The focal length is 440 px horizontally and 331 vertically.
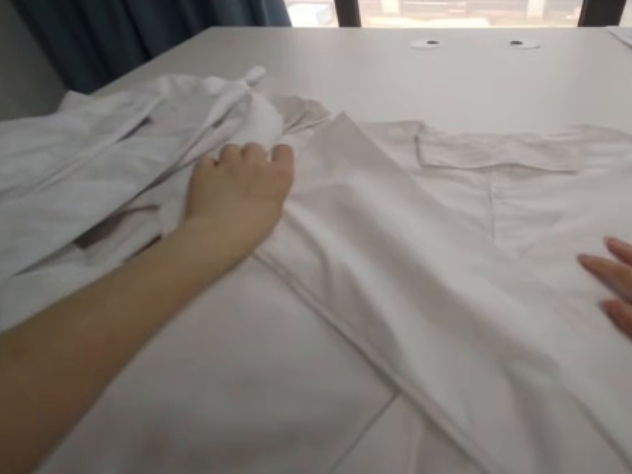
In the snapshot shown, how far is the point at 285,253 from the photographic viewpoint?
0.385m

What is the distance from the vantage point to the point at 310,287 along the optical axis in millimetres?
363

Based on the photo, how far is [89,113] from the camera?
1.805 ft

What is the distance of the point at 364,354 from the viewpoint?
0.322m

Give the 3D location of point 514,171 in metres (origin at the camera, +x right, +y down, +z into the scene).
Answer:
(0.207, -0.085, 0.436)

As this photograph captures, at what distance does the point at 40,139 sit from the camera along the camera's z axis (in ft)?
1.645

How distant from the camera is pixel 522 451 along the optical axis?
25.2cm

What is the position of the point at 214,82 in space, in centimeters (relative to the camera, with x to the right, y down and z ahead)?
(-13.4, -26.5, 58.8)

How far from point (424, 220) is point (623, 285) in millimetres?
172

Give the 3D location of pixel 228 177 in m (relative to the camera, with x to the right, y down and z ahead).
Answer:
(-0.068, -0.065, 0.381)

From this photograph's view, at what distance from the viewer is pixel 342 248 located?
37.7 cm

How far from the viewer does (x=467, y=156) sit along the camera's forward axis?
0.461m

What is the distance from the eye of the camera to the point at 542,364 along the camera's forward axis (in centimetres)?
26.7
